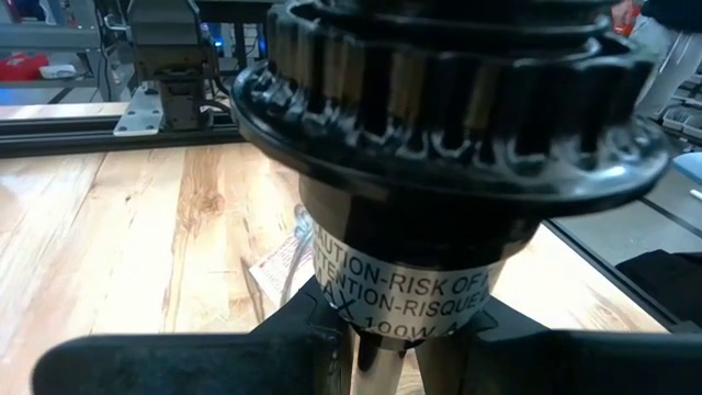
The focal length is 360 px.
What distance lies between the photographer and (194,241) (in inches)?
10.84

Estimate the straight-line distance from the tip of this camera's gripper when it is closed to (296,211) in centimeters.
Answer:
22.0

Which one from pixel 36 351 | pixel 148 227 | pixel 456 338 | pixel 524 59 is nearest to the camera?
pixel 524 59

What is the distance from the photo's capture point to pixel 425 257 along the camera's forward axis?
0.051 m

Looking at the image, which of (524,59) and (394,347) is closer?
(524,59)

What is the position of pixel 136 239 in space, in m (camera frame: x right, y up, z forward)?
(-0.167, -0.031, 0.270)

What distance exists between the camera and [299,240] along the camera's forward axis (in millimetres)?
290

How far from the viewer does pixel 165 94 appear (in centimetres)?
40.0

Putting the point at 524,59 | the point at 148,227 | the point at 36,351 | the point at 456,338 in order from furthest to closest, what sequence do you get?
the point at 148,227 > the point at 36,351 > the point at 456,338 > the point at 524,59

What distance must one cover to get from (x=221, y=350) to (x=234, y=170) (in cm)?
35.0

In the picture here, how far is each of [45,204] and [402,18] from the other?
380 mm

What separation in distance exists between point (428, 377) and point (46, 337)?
0.805ft

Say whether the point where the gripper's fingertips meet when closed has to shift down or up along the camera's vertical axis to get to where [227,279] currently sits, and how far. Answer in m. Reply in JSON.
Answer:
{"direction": "down", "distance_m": 0.037}

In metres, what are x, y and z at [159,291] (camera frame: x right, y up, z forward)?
(-0.130, -0.061, 0.235)

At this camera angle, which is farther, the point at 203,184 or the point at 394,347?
the point at 203,184

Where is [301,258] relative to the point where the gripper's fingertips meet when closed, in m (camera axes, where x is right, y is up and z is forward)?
(-0.051, -0.027, 0.167)

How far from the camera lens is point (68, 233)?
28.0 cm

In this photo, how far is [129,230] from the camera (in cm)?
28.4

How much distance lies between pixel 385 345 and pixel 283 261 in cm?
21.3

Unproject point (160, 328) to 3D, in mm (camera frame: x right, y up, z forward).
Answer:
(-117, -78, 213)

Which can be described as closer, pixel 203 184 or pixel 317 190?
pixel 317 190

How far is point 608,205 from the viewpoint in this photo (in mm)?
41

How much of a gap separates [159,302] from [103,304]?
35 mm

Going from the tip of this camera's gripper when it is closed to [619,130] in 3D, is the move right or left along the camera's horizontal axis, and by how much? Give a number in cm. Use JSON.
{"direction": "right", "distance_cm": 2.3}

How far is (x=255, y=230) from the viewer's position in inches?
11.74

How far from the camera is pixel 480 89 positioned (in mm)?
40

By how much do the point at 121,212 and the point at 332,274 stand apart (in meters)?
0.314
